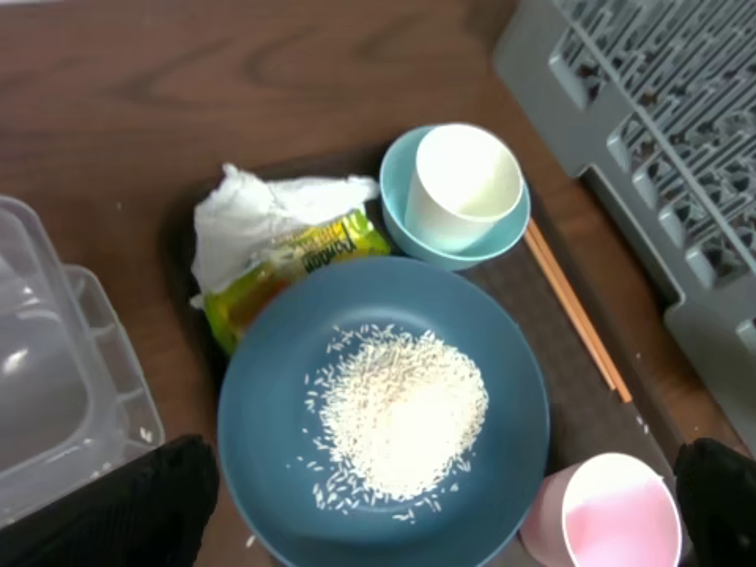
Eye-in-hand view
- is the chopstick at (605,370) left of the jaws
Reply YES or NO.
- NO
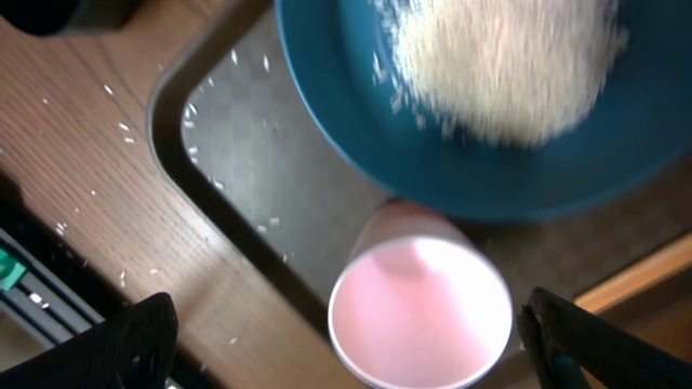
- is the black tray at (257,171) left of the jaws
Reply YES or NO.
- YES
